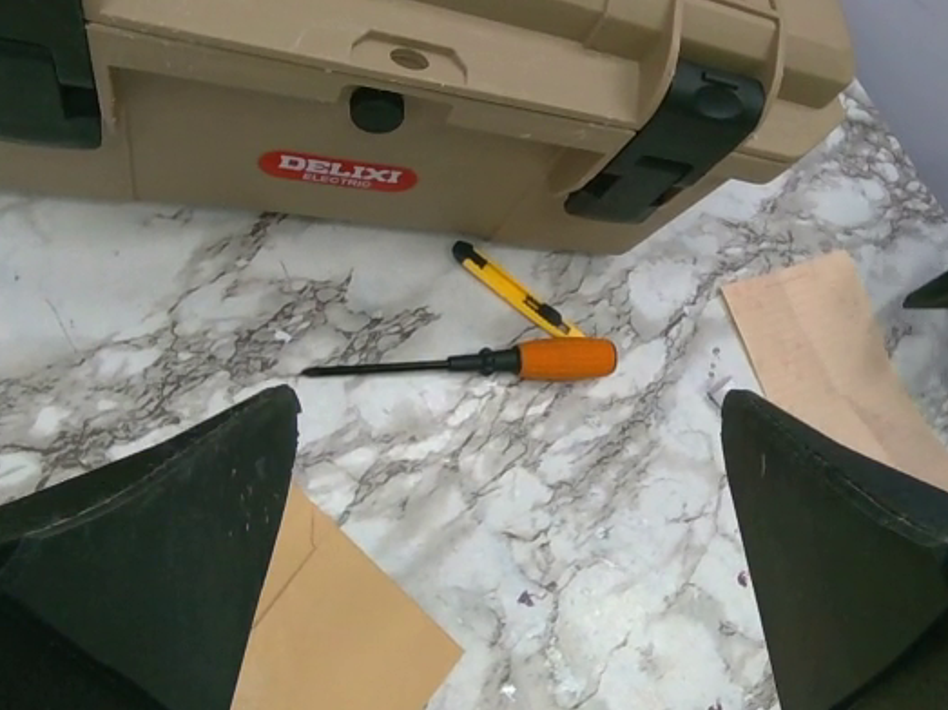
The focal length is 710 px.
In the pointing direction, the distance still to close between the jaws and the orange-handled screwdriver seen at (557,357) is 17.5 centimeters.
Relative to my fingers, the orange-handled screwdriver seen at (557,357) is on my right.
